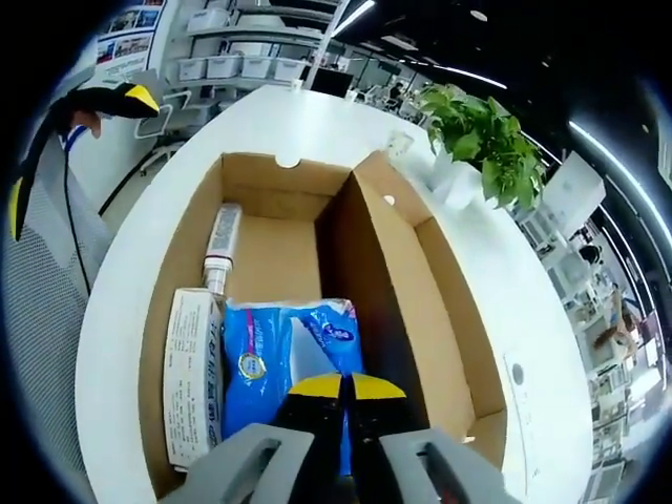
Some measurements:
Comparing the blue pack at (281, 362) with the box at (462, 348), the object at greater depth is the box.
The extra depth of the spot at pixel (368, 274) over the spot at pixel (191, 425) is 10.6 centimetres.
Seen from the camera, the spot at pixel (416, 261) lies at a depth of 25.1 centimetres.
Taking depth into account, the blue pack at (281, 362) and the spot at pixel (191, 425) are 7.1 centimetres apart.
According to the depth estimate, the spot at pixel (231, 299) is 18.8 centimetres from the camera.
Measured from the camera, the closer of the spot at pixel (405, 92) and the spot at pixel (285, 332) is the spot at pixel (285, 332).
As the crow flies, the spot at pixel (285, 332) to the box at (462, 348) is 21.2 centimetres.
